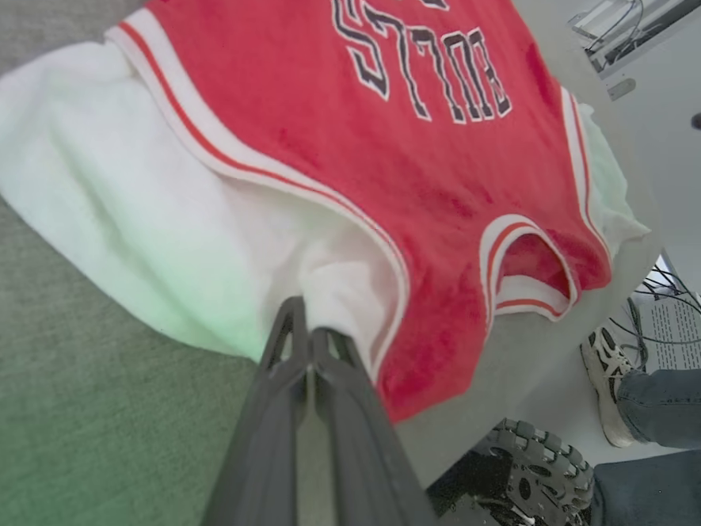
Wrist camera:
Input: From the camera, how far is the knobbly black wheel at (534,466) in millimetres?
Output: 486
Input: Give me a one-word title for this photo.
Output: Laundry
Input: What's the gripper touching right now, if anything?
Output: The white fabric at its fingertips
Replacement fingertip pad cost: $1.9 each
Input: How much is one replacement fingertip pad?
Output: $1.9 each
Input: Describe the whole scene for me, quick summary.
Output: A gripper reaches down to a red sleeveless jersey with white trim, lying on a greyish-green surface with a white garment showing around and beneath it. Past the edge of the surface there's a knobbly black wheel, someone's jeans and a sneaker, plus some loose dark cables on a pale floor.
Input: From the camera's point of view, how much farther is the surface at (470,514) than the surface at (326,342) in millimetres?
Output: 353
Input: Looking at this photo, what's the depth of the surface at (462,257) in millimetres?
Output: 187
